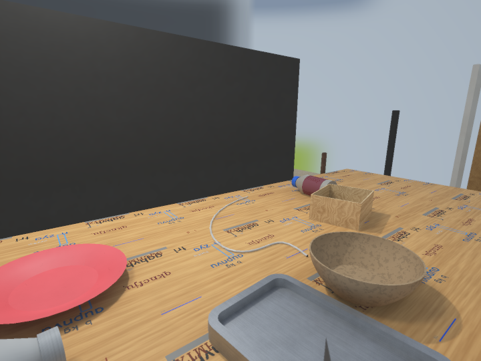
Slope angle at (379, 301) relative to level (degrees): 55
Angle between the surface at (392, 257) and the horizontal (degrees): 62
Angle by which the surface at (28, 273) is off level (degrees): 27
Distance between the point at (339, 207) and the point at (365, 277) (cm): 17.8
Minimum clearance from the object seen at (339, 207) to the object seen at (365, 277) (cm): 11.5
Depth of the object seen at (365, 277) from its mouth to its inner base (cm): 3.8
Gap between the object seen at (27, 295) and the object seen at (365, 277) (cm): 21.9
